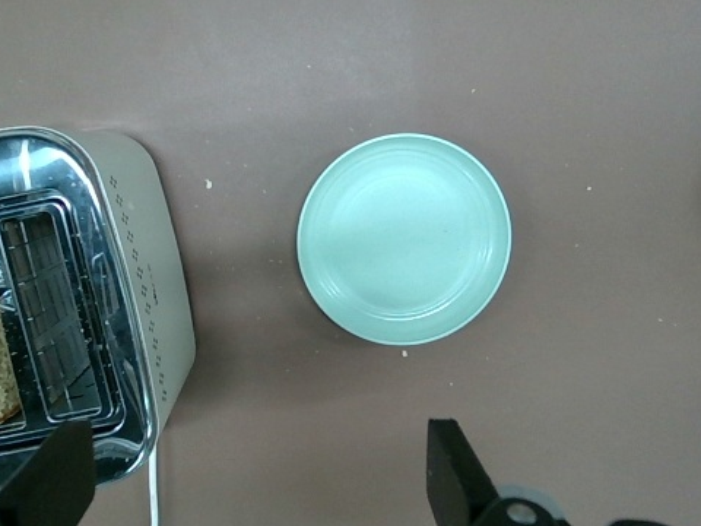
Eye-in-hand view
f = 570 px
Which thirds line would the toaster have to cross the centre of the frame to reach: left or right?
right
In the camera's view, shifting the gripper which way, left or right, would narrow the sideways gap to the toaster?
left
